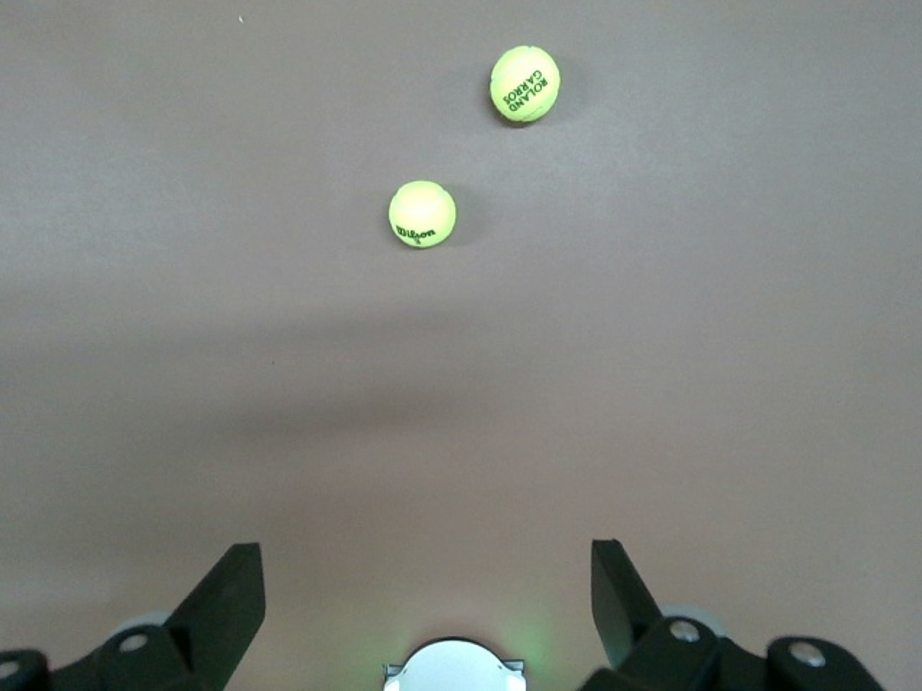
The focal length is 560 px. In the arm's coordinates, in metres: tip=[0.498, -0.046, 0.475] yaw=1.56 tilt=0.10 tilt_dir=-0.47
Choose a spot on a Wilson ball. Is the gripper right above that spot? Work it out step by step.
Wilson ball: at (422, 215)
Where the gripper would land: (470, 312)
Gap right in the image: about -0.044 m
Gap up in the image: about 0.107 m
Image right, in the arm's axes = (cos(yaw), sin(yaw)) = (cos(1.56), sin(1.56)) = (0.011, 1.000)
Image up, in the arm's axes = (-sin(yaw), cos(yaw)) = (-1.000, 0.011)
Move = gap right * image right + gap up * image up = -0.044 * (0.011, 1.000) + 0.107 * (-1.000, 0.011) = (-0.107, -0.043) m
Target = tip + move = (0.498, -0.046) + (-0.107, -0.043) = (0.391, -0.089) m
Length of the move = sqrt((-0.107)^2 + (-0.043)^2) = 0.115 m
Lined up (within 0.02 m)? 0.115 >= 0.02, so no
